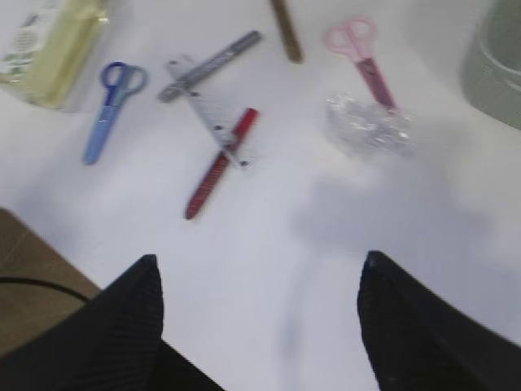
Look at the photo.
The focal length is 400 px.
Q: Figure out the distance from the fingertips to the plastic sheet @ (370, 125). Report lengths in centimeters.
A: The gap is 30.9 centimeters.
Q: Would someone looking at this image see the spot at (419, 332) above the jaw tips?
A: No.
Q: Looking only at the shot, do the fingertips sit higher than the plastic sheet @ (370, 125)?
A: No.
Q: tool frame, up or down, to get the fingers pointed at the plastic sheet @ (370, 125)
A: Move the gripper down.
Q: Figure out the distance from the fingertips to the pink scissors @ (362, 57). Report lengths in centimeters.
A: The gap is 35.9 centimeters.
